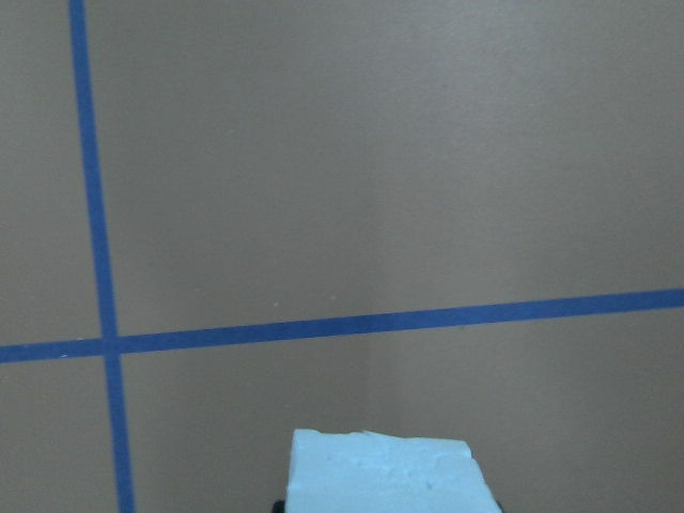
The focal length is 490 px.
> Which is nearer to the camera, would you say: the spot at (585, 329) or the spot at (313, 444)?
spot at (313, 444)
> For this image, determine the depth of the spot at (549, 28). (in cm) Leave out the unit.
27.3
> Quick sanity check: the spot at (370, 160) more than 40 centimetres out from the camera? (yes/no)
No.
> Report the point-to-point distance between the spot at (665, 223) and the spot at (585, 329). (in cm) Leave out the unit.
7.1
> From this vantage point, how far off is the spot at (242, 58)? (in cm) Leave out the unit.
28.3
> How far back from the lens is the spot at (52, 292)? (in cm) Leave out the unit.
28.5
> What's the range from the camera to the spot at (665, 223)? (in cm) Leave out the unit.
26.5
